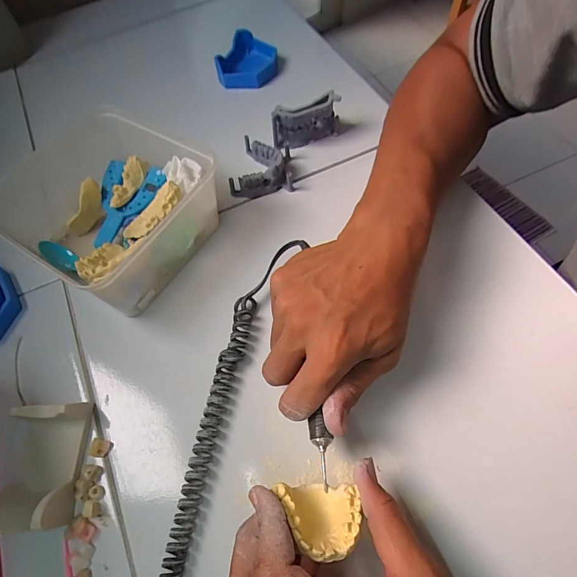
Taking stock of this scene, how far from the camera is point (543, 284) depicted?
0.32 meters

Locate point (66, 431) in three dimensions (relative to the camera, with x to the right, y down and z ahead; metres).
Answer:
(-0.175, 0.113, 0.266)

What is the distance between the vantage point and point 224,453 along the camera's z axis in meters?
0.26

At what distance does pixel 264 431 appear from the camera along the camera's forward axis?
0.880 feet

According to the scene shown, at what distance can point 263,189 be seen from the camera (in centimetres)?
38.8

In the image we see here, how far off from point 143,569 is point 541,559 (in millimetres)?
262

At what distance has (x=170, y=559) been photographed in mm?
216

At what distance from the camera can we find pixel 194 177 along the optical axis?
0.34m

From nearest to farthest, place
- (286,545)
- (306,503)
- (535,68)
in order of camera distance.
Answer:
(286,545) < (306,503) < (535,68)

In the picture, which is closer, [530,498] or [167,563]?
[167,563]

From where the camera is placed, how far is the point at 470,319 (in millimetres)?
315

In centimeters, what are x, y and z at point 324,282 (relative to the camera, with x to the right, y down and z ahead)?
(2.3, -0.2, 24.5)

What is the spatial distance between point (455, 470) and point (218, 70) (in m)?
0.49

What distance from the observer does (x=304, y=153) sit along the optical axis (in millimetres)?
421

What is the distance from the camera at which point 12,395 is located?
0.939ft

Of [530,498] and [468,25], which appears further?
[468,25]

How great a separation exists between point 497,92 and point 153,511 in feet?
1.39

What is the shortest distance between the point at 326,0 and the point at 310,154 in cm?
173.3

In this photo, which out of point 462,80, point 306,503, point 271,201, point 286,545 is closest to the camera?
point 286,545

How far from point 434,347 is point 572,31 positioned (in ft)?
0.73

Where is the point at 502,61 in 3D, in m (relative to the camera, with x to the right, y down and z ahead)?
(0.163, -0.170, 0.312)

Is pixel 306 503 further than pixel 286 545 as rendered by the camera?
Yes

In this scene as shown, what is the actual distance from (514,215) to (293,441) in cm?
128.7
